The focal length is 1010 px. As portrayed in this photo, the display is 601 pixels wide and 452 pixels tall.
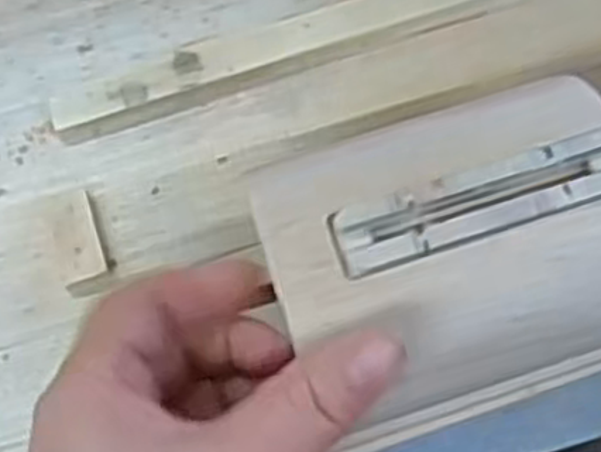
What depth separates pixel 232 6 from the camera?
15.16 inches

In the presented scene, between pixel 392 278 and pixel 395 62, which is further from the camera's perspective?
pixel 395 62

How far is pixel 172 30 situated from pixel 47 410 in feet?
0.59

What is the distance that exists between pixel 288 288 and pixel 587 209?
7.9cm

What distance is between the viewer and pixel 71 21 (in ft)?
1.27

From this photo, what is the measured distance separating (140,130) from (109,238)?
0.04m

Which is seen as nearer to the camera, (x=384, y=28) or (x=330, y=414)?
(x=330, y=414)

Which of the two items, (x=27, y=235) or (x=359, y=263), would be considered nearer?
(x=359, y=263)

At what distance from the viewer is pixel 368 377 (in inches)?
9.13

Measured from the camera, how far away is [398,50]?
0.37 meters

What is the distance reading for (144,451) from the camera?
22.7 centimetres

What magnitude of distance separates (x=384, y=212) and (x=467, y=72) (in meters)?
0.13

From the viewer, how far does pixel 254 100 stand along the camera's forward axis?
14.48 inches

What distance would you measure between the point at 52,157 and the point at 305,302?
15.5cm

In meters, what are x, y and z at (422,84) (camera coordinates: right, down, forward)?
(0.045, -0.052, 0.365)

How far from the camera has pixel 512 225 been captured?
0.825 feet

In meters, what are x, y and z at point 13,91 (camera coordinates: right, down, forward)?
(-0.106, -0.050, 0.379)

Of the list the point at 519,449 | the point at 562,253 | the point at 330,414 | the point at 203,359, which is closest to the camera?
the point at 330,414

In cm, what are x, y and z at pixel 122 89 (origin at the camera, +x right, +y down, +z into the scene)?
(-6.4, -4.9, 36.6)

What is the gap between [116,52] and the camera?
381 millimetres

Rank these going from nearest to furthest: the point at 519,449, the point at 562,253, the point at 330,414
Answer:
the point at 330,414, the point at 562,253, the point at 519,449

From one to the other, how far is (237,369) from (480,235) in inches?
3.15

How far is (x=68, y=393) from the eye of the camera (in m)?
0.24
